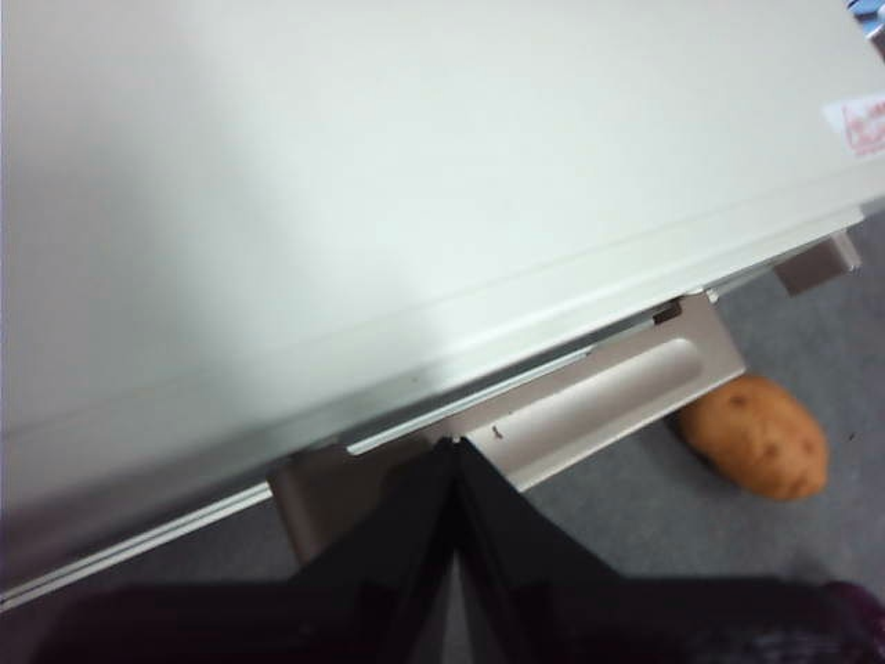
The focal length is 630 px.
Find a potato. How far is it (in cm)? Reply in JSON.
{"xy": [764, 441], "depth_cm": 36.2}
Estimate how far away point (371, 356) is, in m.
0.125
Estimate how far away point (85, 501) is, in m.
0.103
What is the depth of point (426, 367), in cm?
13.0
